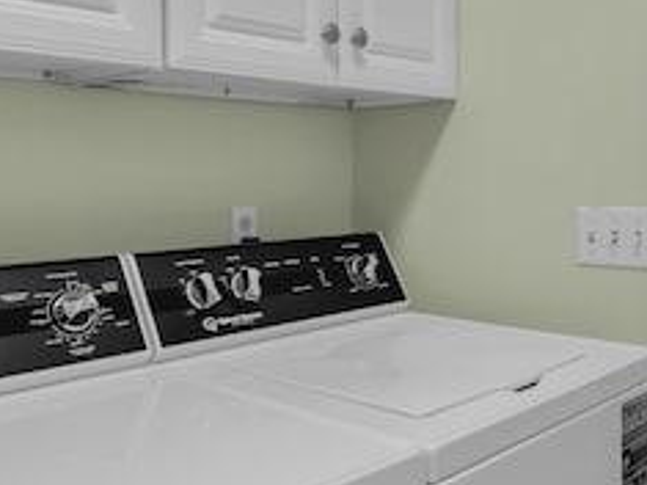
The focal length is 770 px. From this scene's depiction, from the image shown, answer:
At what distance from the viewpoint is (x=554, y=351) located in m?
1.43

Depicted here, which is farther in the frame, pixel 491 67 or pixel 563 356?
pixel 491 67

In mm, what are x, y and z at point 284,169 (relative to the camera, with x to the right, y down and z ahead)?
(-90, -178, 1825)

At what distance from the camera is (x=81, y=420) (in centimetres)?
108

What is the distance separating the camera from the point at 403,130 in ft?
6.08

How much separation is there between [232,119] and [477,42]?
1.87ft

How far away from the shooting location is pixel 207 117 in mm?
1666

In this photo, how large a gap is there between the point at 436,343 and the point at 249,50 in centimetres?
65

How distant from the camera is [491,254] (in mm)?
1707

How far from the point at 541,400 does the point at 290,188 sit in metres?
0.88

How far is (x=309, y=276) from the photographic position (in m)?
1.64

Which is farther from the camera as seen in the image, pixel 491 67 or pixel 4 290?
pixel 491 67

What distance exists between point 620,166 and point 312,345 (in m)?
0.69

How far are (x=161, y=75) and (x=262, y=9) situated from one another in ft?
0.70

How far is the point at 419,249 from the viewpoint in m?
1.84

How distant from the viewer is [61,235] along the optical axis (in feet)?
4.76

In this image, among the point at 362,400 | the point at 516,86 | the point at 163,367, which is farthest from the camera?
the point at 516,86

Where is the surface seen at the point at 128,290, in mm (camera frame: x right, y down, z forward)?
(-335, 78, 1350)

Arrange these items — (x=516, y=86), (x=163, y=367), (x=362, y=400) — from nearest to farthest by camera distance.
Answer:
(x=362, y=400), (x=163, y=367), (x=516, y=86)

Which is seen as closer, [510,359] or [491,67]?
[510,359]

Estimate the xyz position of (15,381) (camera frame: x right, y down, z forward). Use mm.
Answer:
(-454, 200, 1175)

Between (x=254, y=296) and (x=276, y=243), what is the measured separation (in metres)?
0.14

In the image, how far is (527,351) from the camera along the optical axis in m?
1.43
